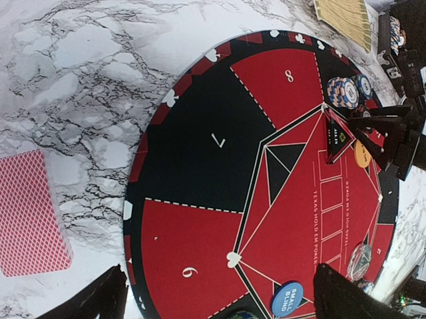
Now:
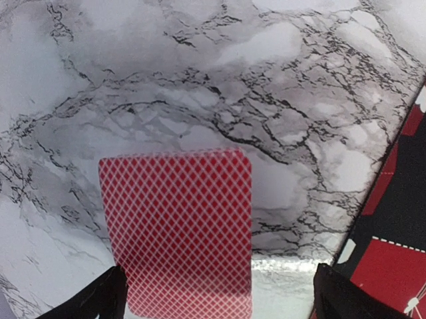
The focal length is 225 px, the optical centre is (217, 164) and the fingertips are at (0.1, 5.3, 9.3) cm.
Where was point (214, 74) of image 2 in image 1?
[32, 111]
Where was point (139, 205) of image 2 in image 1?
out of view
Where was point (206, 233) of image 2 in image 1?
[29, 205]
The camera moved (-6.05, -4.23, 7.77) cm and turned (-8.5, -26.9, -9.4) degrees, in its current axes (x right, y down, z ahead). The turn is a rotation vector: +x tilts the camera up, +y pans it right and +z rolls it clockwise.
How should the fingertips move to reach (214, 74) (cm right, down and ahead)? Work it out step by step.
In image 1: (32, 111)
Lens distortion: too large to triangulate
Estimated depth ~ 9.4 cm
Right of the camera = (x - centre x) * depth / focal length = (214 - 217) * 9.4 / 225 = -0.1 cm
Down from the camera = (y - centre y) * depth / focal length = (74 - 164) * 9.4 / 225 = -3.8 cm
Offset = (right, down, depth) - fingertips = (-0.1, -3.8, 9.4) - (0.1, 5.3, 9.3) = (-0.2, -9.1, 0.1) cm
Between the fingers? no
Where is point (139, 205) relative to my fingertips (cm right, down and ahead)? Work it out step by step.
In image 1: out of view, so can't triangulate
Estimated depth ~ 8.9 cm
Right of the camera = (x - centre x) * depth / focal length = (139 - 217) * 8.9 / 225 = -3.1 cm
Down from the camera = (y - centre y) * depth / focal length = (205 - 164) * 8.9 / 225 = 1.6 cm
Offset = (right, down, depth) - fingertips = (-3.1, 1.6, 8.9) - (0.1, 5.3, 9.3) = (-3.2, -3.7, -0.4) cm
Between the fingers? no
